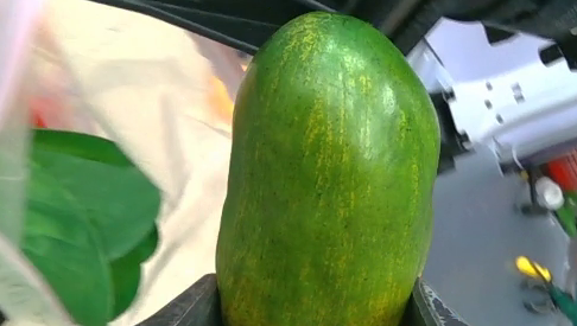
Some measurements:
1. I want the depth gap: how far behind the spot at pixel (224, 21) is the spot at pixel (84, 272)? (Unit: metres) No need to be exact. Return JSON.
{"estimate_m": 0.09}
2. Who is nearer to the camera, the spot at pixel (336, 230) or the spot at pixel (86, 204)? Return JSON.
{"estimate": "spot at pixel (336, 230)"}
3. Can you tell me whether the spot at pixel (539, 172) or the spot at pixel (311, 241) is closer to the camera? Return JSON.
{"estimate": "spot at pixel (311, 241)"}
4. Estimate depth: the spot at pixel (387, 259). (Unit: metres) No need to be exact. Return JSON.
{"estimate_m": 0.11}
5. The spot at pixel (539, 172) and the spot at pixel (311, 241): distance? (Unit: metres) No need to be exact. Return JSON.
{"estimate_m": 0.92}
